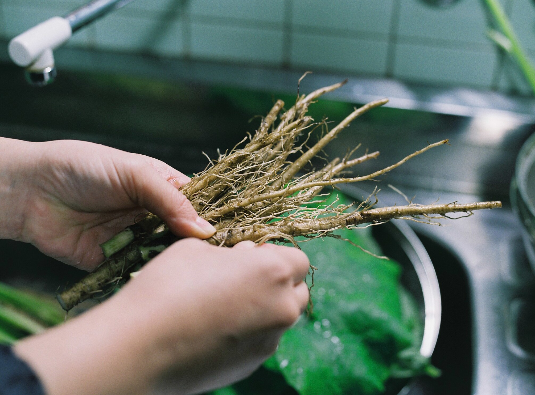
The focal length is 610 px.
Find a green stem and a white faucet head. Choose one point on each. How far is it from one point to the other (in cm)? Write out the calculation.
Green stem: at (118, 242), depth ≈ 45.3 cm
White faucet head: at (40, 49), depth ≈ 47.1 cm
Offset across the image ≈ 16.2 cm
Depth offset = 47.1 − 45.3 = 1.8 cm
Straight-line distance = √(offset across the image² + depth offset²) = √(16.2² + 1.8²) = 16.3 cm
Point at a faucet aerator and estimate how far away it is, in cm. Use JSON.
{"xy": [40, 77], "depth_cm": 51.0}
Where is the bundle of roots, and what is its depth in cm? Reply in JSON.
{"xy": [263, 197], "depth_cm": 47.3}
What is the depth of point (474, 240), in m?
0.681
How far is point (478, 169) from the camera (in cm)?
71.4
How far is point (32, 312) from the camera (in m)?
0.639
